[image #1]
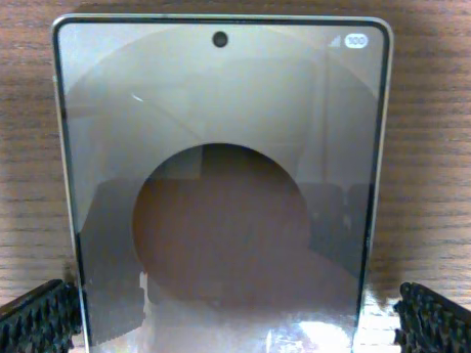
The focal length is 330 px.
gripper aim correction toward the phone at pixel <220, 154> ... Left by 0.5 cm, up by 4.3 cm.
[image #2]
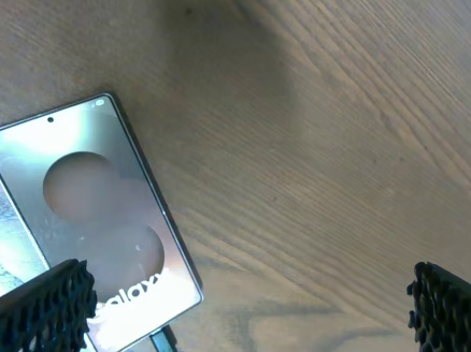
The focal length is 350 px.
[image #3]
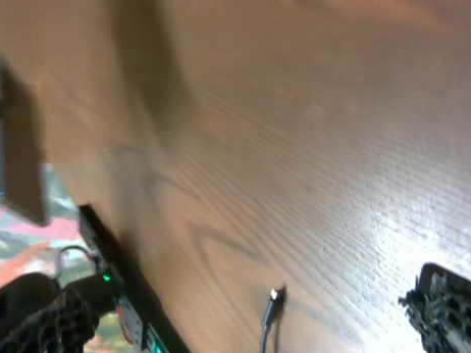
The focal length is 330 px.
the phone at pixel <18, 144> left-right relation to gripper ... Left.
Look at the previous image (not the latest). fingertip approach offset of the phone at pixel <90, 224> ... 11.8 cm.
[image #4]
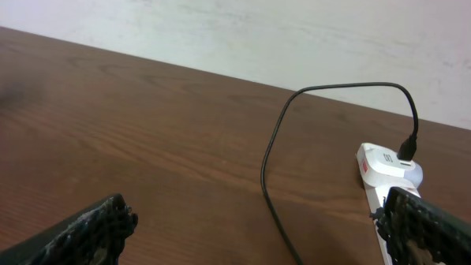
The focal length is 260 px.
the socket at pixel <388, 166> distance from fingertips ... 28.6 cm.
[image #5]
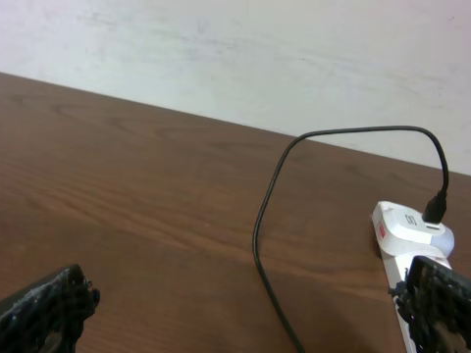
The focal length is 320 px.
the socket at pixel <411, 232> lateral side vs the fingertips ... Right.
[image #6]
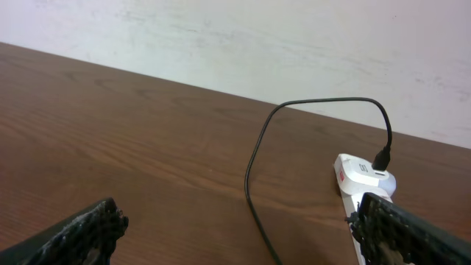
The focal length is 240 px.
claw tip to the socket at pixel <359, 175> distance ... 28.5 cm.
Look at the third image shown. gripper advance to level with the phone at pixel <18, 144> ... 25.6 cm.
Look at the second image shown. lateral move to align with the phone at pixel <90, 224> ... Left by 11.2 cm.
